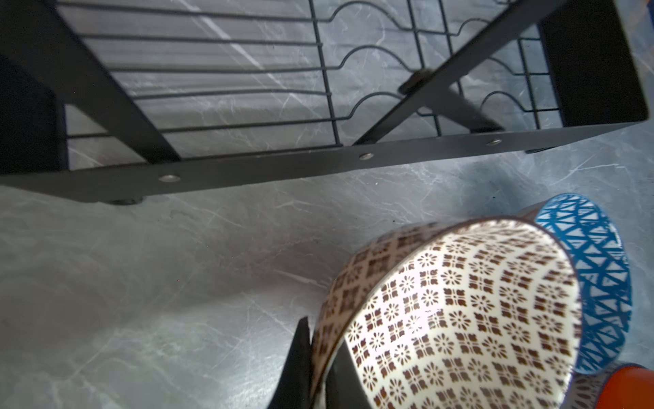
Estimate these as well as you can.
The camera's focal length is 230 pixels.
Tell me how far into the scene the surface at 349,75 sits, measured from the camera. About 18.7cm
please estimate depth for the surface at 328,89 About 18.2cm
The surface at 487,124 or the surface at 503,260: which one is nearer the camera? The surface at 503,260
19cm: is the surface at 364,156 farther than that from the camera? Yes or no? No
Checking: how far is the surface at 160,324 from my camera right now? About 13.8cm
